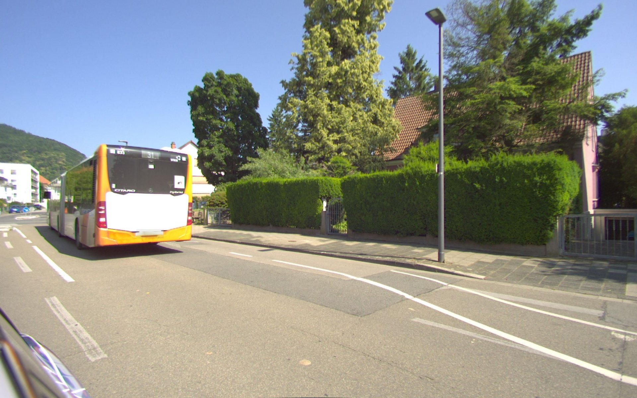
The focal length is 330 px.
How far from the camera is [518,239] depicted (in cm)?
881

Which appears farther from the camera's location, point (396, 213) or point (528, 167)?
point (396, 213)

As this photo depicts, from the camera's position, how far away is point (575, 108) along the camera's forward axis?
512 inches

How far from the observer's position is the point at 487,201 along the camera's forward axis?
30.0 ft

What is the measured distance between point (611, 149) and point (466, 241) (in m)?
27.5

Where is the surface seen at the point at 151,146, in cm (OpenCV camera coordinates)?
(-440, -136, 900)

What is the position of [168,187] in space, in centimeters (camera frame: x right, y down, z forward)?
(-403, -27, 916)

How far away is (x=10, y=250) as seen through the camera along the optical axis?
35.7 feet

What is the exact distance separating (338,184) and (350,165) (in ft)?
8.21

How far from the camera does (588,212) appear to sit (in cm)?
797

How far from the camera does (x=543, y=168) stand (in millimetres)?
8279

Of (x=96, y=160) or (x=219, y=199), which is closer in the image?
(x=96, y=160)

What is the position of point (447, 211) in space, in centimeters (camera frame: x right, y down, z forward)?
(400, 40, 993)

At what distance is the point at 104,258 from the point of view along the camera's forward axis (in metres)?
9.03

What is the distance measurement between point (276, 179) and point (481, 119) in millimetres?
10265

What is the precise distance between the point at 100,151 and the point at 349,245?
24.8 feet

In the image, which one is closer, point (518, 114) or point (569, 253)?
point (569, 253)

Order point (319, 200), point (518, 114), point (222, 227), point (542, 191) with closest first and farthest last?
point (542, 191)
point (319, 200)
point (518, 114)
point (222, 227)

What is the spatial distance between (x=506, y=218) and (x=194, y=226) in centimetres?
869

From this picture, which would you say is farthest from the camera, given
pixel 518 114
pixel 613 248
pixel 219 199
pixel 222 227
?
pixel 219 199

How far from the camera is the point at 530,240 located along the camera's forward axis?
8.74 m

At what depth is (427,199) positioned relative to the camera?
1036cm

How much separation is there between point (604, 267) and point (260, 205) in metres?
12.9
